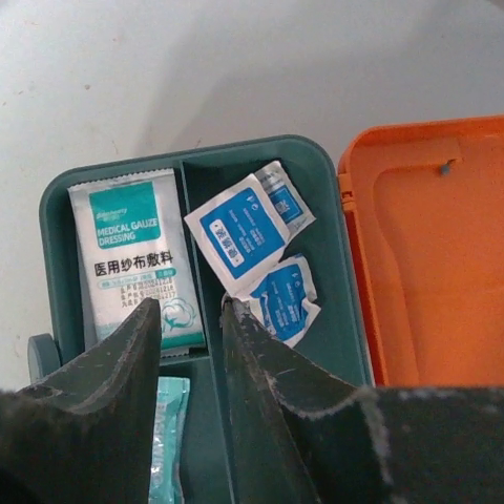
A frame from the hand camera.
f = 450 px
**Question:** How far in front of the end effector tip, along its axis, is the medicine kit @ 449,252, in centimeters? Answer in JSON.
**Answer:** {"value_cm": 10}

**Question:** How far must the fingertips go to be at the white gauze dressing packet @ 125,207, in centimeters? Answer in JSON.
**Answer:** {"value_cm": 11}

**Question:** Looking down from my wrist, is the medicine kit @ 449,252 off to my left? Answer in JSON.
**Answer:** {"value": false}

